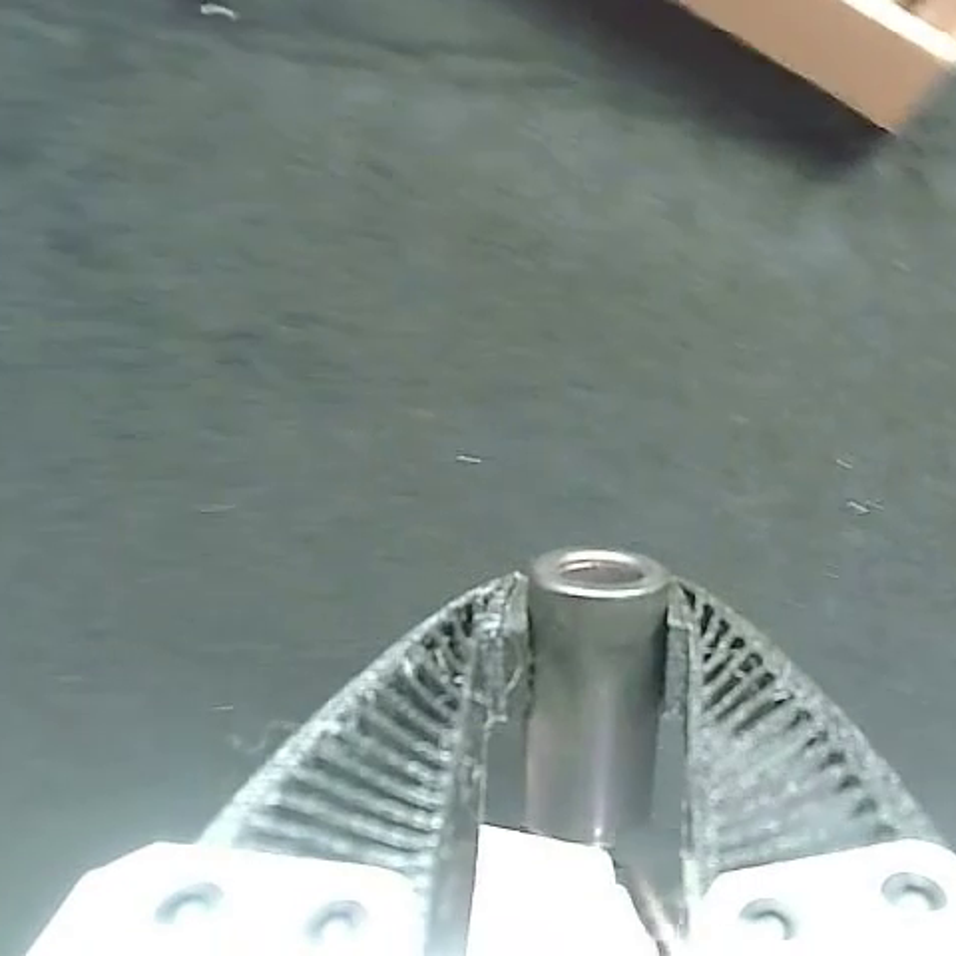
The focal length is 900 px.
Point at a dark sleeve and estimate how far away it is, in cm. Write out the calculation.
Position in the image: (594, 690)
Edges: (580, 841), (603, 551)
Size in the image = √((603 − 580)² + (841 − 551)²) = 291 px
Actual size ≈ 4.1 cm
Distance from the camera = focal length × actual size / size in the image = 900 × 4.1 / 291 = 12.7 cm
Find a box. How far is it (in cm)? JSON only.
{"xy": [835, 42], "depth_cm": 24.5}
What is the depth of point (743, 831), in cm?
8.6
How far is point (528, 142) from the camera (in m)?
0.261
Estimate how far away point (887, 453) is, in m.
0.266
